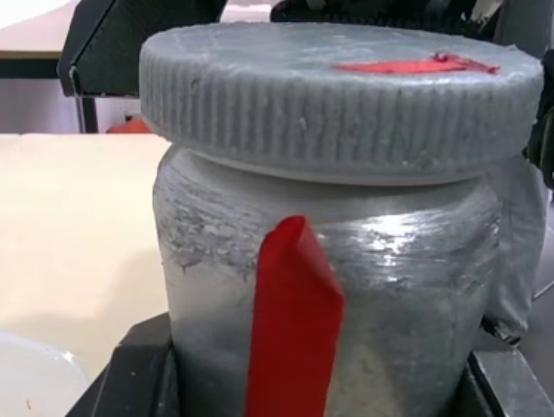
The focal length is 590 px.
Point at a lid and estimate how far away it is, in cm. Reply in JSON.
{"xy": [274, 98], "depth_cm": 5.7}
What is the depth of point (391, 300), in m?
0.063
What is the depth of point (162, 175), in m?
0.073
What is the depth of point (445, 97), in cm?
5.7
